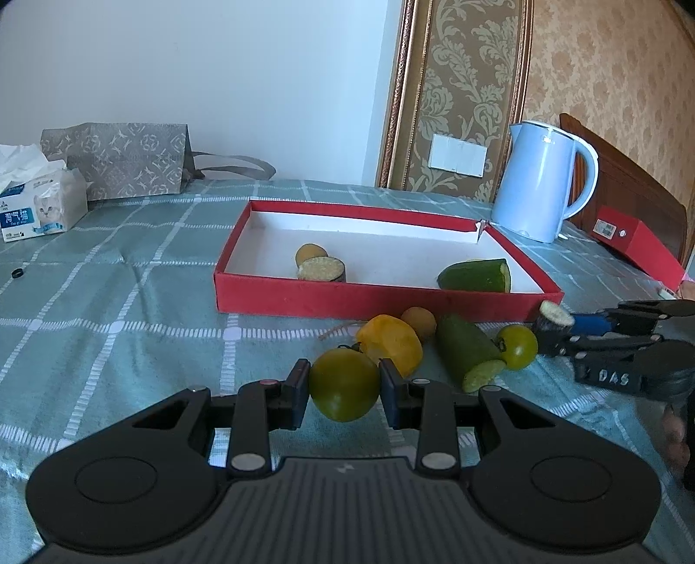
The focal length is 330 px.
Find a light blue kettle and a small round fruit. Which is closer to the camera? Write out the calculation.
Light blue kettle: at (541, 200), depth ~ 53.5 cm
Small round fruit: at (419, 319), depth ~ 22.9 cm
Comparison: 22.9 < 53.5
Answer: small round fruit
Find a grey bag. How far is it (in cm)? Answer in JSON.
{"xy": [126, 161], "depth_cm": 41.1}
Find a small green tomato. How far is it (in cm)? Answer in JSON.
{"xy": [517, 345], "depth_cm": 20.7}
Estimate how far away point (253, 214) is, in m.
0.376
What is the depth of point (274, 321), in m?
0.236
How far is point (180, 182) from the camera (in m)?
0.453
